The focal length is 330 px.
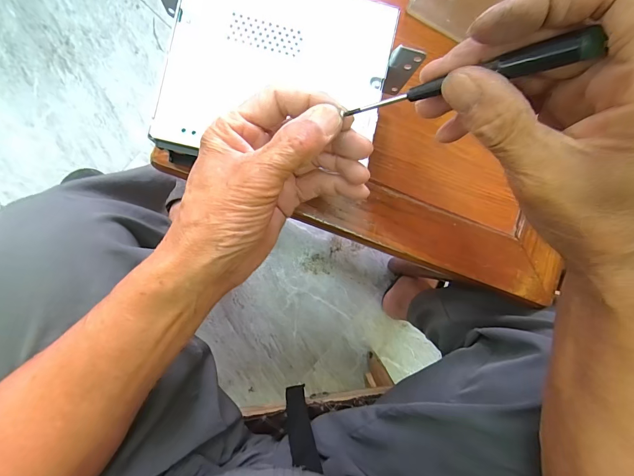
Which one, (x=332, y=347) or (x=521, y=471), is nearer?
(x=521, y=471)

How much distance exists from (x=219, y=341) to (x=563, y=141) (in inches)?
28.63

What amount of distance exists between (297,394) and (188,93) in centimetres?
41.9

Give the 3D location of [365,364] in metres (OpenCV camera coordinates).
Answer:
(0.113, 0.290, 0.764)

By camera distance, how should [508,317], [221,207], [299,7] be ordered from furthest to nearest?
[508,317] > [299,7] > [221,207]

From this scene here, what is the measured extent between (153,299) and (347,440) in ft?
1.036

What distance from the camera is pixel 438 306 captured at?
502 millimetres

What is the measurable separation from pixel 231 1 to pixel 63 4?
0.678 metres

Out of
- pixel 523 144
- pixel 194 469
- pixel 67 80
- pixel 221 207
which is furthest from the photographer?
pixel 67 80

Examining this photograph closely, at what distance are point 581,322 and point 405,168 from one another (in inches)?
8.01

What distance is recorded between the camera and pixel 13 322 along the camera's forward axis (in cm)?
23.1

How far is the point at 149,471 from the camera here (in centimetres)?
28.4

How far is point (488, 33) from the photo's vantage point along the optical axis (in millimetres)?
134

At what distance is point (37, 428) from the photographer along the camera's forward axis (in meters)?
0.198

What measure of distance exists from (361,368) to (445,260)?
50.9 centimetres

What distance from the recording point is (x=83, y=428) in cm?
20.7

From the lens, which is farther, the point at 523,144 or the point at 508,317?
the point at 508,317

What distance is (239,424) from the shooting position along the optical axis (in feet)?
1.273

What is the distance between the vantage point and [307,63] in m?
0.278

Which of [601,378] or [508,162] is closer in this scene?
[508,162]

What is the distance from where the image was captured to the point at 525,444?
282 mm

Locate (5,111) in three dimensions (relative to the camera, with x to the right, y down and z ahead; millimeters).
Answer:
(-631, -255, 684)

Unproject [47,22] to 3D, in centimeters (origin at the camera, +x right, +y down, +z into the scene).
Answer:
(-54.8, -43.7, 68.7)
